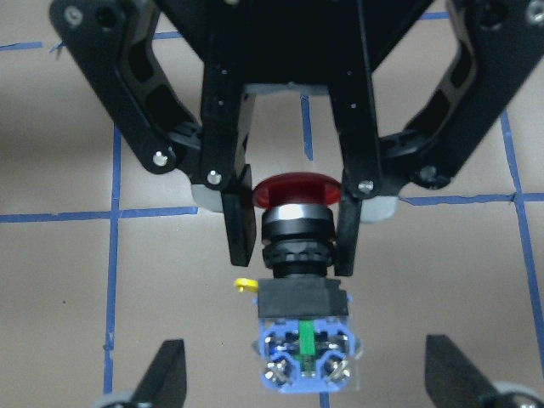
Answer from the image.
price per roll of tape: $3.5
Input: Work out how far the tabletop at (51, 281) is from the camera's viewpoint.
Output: Roughly 466 millimetres
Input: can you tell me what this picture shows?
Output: a black robot gripper is over an object with a red top, with a blue block-like piece next to it, on a light surface marked with blue tape.
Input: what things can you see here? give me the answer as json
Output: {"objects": ["black robot gripper", "object with a red top and a dark, shiny body", "blue block-like piece with a green strip", "small yellow piece", "blue tape lines", "light-coloured surface"]}
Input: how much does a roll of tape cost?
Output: a roll of tape costs $3.5.
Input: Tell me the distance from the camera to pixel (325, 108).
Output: Roughly 495 millimetres
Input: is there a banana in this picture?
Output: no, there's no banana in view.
